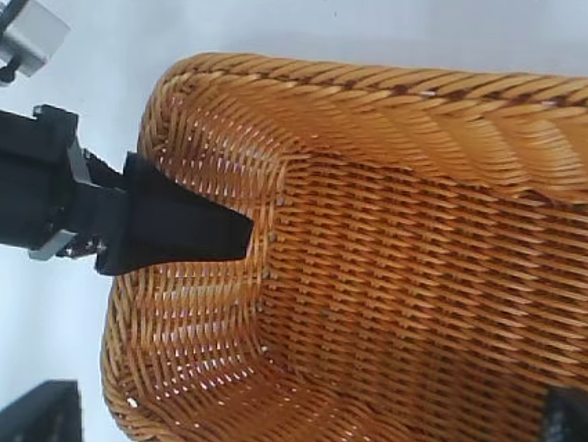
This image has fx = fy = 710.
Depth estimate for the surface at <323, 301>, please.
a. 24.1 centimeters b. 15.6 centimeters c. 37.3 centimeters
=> c.
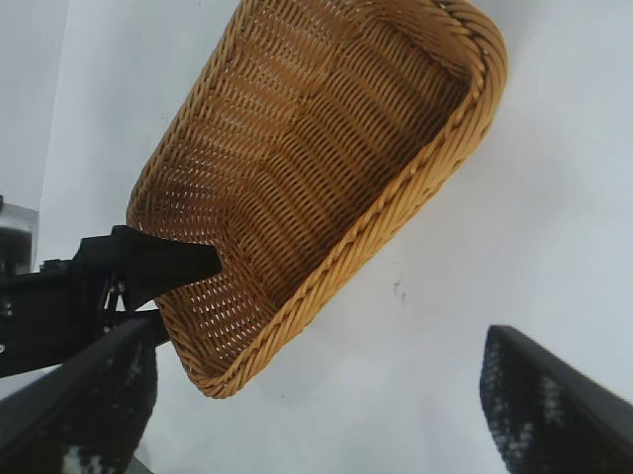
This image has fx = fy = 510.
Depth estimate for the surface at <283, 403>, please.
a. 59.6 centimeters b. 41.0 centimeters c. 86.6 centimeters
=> b.
